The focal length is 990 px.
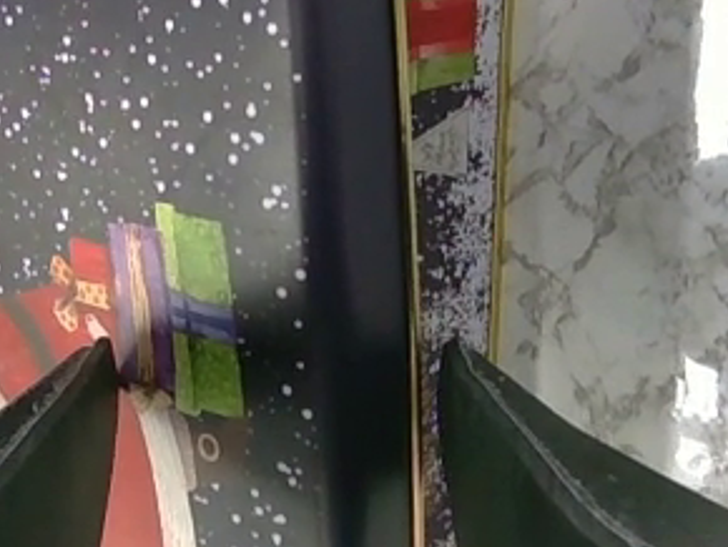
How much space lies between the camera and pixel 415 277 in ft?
0.443

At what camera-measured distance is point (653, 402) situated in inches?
6.45

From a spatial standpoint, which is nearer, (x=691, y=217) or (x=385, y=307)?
(x=385, y=307)

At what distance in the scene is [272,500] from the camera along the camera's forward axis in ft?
0.456

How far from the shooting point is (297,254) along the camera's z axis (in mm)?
124

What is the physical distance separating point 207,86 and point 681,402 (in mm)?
91

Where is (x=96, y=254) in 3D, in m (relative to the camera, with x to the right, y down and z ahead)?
(-0.041, -0.003, 0.147)

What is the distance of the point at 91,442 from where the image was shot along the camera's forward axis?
5.06 inches

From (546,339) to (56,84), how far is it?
93 mm

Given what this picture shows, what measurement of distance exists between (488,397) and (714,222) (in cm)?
5.2

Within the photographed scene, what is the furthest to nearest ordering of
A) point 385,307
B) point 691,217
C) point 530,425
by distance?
point 691,217 → point 385,307 → point 530,425

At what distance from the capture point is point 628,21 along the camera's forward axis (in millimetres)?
151

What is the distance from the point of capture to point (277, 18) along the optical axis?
0.116 meters

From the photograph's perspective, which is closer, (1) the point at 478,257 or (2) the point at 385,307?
(2) the point at 385,307

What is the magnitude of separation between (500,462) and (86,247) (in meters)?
0.073

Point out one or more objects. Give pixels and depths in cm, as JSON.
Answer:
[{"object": "lid", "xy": [41, 84], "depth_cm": 14.3}]

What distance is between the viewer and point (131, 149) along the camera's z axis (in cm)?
13.6

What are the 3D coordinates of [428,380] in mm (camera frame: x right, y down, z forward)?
(9, 16, 147)
